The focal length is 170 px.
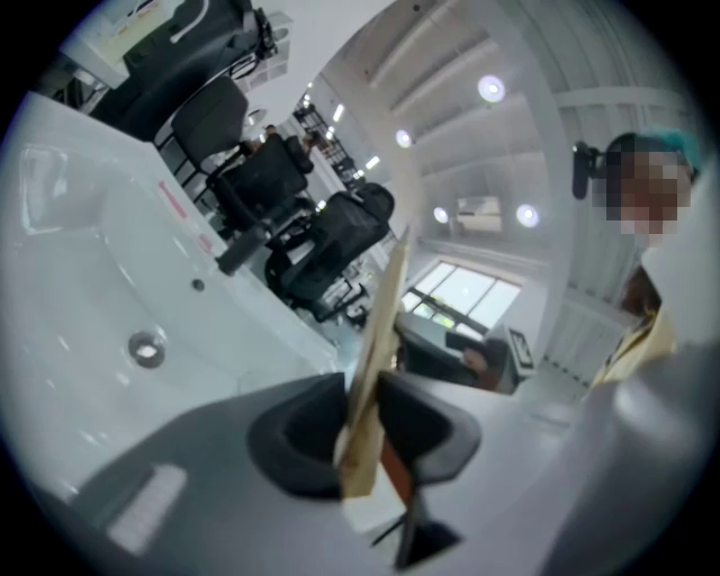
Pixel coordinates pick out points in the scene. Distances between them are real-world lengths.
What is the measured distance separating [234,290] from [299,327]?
168mm

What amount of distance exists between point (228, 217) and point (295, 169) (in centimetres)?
76.9

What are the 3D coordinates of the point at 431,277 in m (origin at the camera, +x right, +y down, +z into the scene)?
(2.505, -0.370, 5.871)

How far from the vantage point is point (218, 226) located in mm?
812

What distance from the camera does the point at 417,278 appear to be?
234.75 inches

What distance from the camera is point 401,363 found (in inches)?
6.51

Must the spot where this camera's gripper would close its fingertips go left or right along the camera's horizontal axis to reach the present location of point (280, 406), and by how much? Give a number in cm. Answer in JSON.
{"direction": "left", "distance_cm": 4.2}

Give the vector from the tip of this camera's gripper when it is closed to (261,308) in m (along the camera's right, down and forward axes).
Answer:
(-0.197, -0.013, 0.181)

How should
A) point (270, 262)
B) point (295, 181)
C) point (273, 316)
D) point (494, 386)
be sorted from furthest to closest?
point (295, 181) > point (270, 262) > point (273, 316) > point (494, 386)

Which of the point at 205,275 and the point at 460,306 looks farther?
the point at 460,306

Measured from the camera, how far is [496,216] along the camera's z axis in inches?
142.78

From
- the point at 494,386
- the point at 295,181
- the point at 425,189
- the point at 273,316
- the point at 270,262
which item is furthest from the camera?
the point at 425,189

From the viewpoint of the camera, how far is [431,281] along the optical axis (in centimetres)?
572.4

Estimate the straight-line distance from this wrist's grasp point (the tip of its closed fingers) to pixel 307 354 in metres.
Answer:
0.266

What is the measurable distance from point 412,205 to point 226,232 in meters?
6.227

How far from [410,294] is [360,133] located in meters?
5.824

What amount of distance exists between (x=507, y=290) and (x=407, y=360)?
519.2cm

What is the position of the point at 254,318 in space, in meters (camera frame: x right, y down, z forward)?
(-0.183, 0.054, 0.258)

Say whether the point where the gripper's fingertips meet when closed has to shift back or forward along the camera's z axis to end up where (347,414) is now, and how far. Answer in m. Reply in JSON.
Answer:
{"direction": "back", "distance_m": 0.023}

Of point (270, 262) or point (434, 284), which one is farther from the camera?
point (434, 284)

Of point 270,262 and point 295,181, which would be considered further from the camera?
point 295,181

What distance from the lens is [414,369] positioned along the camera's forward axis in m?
0.158

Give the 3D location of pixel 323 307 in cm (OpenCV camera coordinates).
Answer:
(-22.9, 11.9, 98.0)

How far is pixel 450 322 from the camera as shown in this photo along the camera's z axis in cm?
422.7

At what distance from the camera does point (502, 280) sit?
3.977 metres

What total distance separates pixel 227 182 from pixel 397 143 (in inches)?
248.34

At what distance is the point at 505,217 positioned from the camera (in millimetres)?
3713
